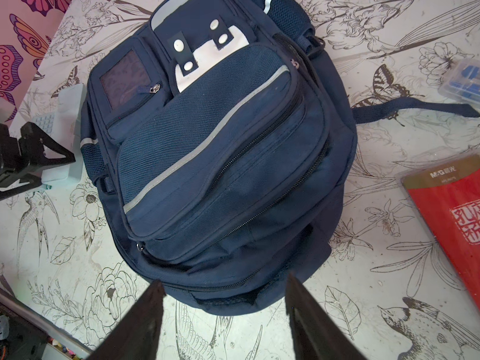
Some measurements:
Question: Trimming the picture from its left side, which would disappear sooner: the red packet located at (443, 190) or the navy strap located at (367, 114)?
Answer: the navy strap

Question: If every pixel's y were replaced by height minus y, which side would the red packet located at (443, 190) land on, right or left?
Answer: right

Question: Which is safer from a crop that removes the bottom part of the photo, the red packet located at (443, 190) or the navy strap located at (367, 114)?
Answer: the navy strap

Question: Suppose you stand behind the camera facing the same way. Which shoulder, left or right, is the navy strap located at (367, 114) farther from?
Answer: left

